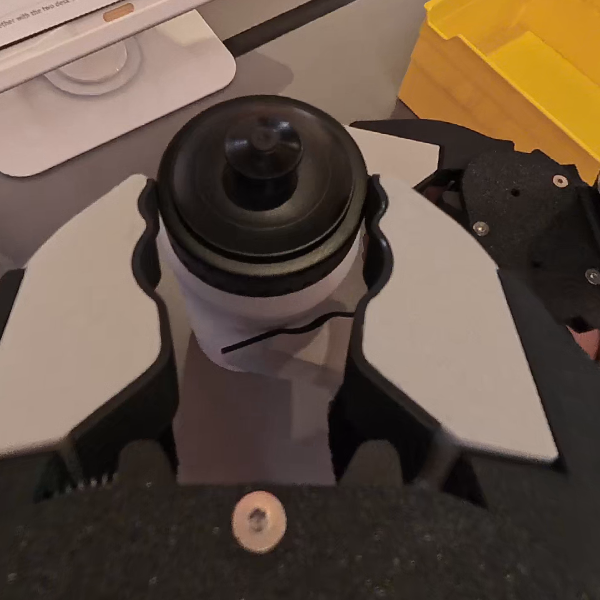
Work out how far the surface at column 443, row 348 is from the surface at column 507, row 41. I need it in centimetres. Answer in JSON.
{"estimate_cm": 48.5}
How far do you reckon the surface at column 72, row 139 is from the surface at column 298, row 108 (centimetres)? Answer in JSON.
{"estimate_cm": 28.9}
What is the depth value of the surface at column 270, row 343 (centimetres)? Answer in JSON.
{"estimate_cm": 16.5}
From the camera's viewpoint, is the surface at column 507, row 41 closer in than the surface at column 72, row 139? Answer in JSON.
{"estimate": false}
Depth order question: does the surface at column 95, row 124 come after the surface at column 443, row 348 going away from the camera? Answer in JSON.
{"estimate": true}
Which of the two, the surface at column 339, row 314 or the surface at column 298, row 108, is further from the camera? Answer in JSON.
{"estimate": "surface at column 339, row 314"}
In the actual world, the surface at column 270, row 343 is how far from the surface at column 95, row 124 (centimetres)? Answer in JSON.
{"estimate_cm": 29.1}
